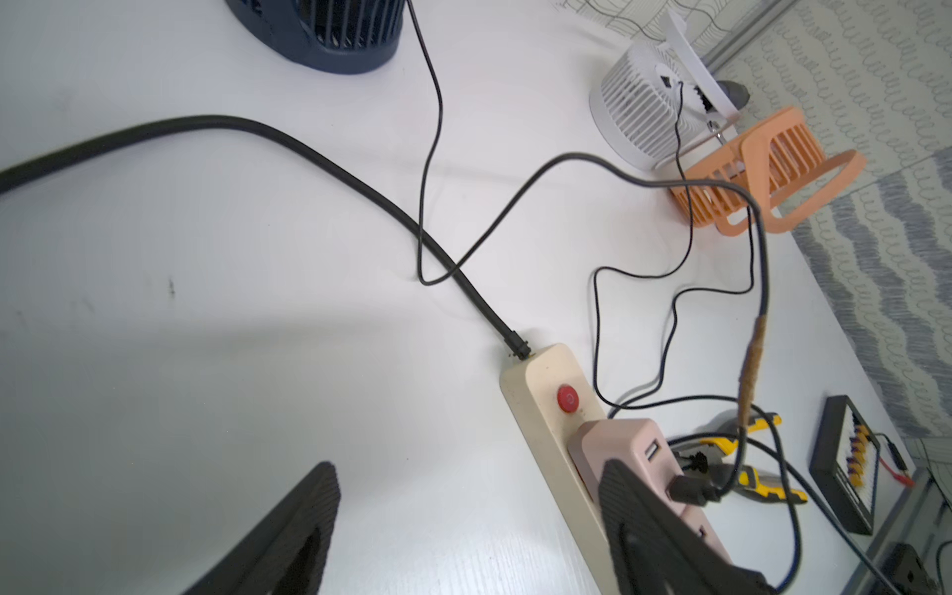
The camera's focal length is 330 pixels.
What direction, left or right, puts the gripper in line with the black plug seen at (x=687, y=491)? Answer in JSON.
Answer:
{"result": "right"}
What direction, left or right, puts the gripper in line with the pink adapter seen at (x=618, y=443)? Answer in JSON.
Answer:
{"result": "right"}
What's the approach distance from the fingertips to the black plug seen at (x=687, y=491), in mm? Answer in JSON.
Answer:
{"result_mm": 36}
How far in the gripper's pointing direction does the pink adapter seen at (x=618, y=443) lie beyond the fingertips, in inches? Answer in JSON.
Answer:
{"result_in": 2.3}
